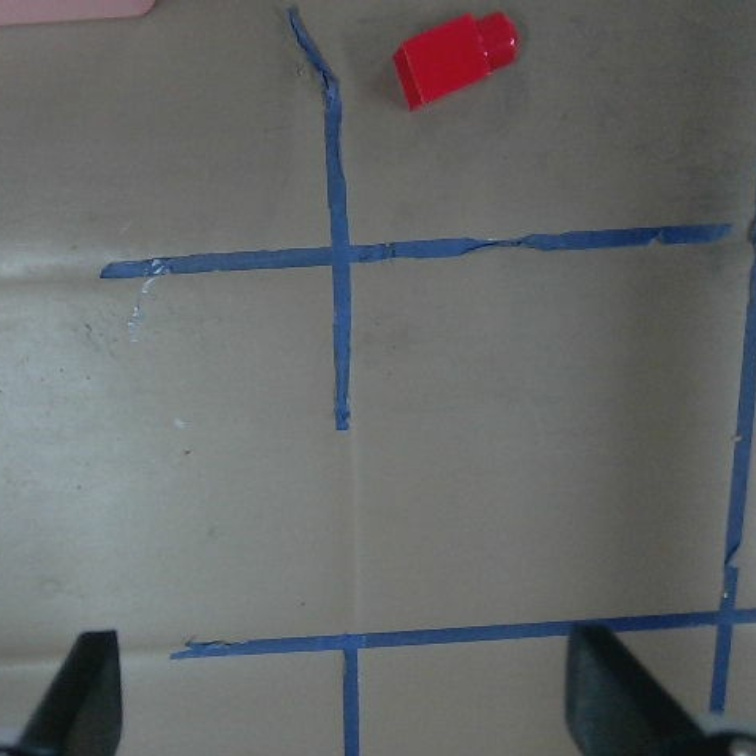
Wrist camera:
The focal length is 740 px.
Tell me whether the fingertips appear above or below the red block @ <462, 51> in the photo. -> The fingertips appear below the red block @ <462, 51> in the photo.
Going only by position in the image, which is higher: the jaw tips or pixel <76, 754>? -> The jaw tips are higher in the image.
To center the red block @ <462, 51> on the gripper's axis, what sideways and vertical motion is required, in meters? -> The gripper should go 0.074 m to the right and 0.195 m up.
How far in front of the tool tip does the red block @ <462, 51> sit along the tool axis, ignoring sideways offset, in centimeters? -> 22.3 cm or so.
